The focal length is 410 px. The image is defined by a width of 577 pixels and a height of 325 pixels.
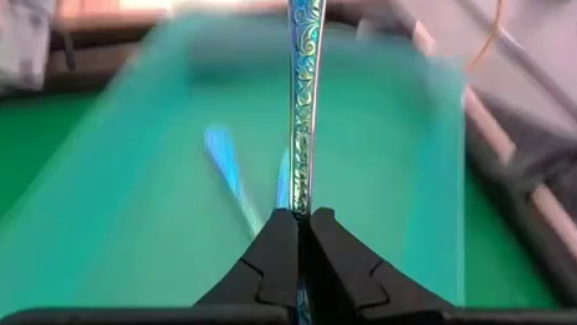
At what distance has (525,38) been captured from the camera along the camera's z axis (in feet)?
6.444

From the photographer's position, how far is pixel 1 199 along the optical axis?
9.58 inches

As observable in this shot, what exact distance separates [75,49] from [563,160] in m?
0.365

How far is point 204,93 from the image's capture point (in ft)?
1.013

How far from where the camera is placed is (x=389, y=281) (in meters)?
0.068

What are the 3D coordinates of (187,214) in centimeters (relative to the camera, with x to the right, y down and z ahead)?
(-6.3, 3.2, 25.0)

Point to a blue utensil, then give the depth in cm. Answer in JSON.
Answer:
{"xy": [301, 69], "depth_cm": 11.1}

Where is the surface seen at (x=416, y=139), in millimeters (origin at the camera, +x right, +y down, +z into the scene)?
(89, -16, 292)

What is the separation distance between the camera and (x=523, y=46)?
75.64 inches

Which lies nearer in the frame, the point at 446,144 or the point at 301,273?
the point at 301,273

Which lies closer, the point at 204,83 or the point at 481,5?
the point at 204,83

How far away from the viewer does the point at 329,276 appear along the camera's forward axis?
0.075m

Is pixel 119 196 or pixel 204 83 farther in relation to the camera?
pixel 204 83

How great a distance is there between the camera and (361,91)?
309 mm

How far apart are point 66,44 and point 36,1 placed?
5.6 cm

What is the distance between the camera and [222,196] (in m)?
0.260

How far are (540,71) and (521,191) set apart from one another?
1.863 metres

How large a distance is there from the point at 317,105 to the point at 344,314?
0.832 ft
